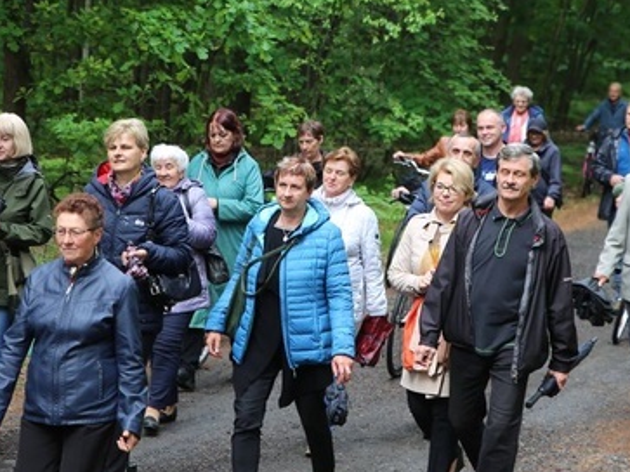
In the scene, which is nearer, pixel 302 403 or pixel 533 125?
pixel 302 403

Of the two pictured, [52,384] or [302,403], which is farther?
[302,403]

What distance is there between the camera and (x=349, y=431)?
9509mm

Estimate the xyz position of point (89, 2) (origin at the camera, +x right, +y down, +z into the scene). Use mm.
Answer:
(-2891, -2992, 17287)

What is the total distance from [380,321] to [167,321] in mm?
1483

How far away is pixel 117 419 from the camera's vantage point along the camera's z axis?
6017 millimetres

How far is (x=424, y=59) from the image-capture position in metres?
20.9

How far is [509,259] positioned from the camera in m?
6.96

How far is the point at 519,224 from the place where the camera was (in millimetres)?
7000

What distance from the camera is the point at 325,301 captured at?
723 centimetres

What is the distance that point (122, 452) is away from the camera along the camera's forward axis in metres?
6.30

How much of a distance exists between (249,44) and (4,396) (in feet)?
27.5

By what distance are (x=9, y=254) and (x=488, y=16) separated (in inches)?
532

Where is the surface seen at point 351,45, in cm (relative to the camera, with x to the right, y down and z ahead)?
(53, -275, 1947)

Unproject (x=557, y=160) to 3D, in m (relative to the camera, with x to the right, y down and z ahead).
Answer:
(2.32, -0.72, 12.86)

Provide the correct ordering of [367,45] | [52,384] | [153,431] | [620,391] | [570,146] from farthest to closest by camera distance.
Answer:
1. [570,146]
2. [367,45]
3. [620,391]
4. [153,431]
5. [52,384]

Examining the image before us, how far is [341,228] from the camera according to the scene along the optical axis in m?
8.12

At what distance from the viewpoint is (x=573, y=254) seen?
18.3m

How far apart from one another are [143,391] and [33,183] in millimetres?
2514

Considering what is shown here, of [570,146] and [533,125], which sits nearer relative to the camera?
[533,125]

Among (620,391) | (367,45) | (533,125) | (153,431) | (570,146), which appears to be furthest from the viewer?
(570,146)

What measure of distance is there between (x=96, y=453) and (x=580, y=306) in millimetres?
2856

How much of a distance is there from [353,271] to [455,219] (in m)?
0.72
